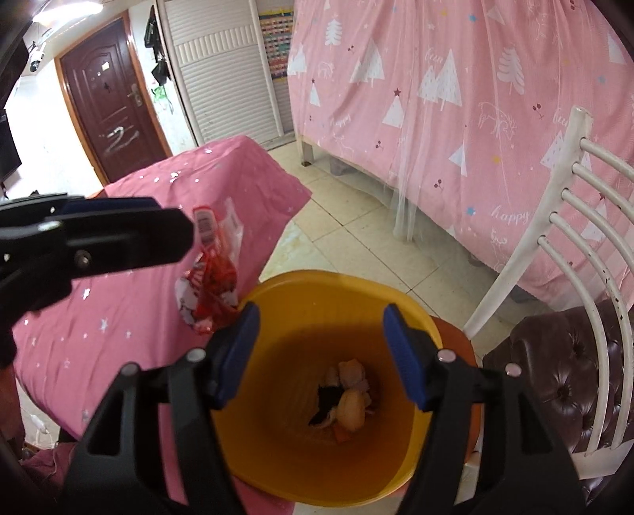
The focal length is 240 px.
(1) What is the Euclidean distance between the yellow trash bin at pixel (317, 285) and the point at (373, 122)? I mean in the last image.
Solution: 100.0 centimetres
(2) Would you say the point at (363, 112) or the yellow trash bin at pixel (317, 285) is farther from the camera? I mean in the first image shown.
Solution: the point at (363, 112)
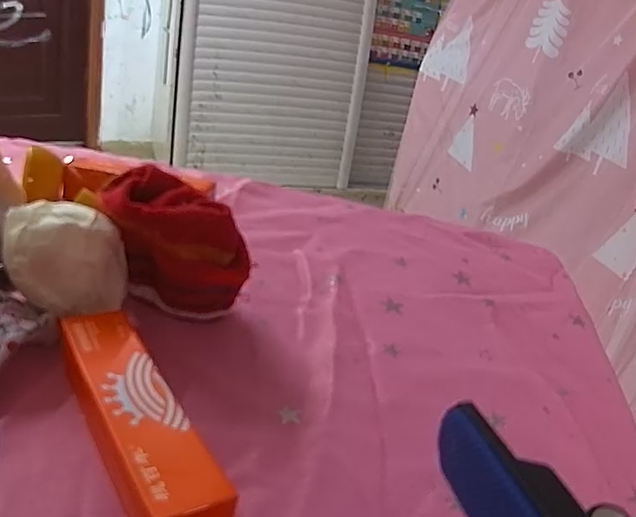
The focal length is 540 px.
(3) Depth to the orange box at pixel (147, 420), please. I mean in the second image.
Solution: 14.0 centimetres
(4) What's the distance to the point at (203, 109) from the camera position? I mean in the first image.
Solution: 156.3 centimetres
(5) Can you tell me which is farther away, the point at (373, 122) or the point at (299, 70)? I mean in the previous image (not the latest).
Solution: the point at (299, 70)
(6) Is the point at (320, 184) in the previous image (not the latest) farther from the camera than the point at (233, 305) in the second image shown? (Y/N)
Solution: Y
